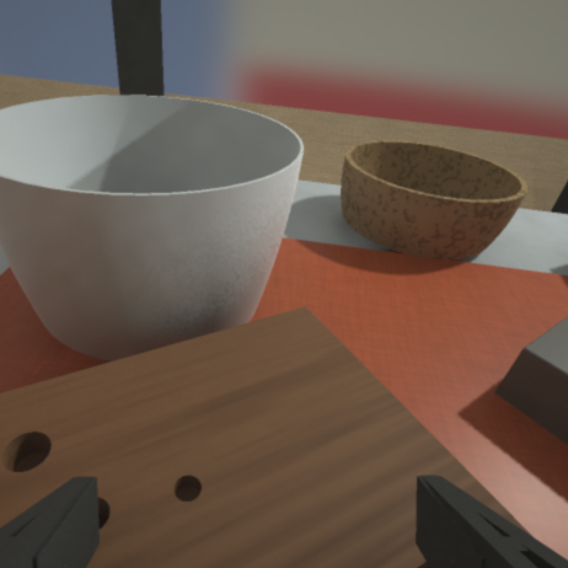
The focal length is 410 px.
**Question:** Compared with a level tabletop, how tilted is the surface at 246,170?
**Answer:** 84 degrees.

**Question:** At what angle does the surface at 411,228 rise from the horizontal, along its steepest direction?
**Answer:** 81 degrees.

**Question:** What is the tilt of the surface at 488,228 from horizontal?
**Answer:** 83 degrees.

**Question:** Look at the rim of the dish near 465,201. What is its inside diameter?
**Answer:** 4 in.

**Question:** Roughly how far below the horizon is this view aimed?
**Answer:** 34 degrees.

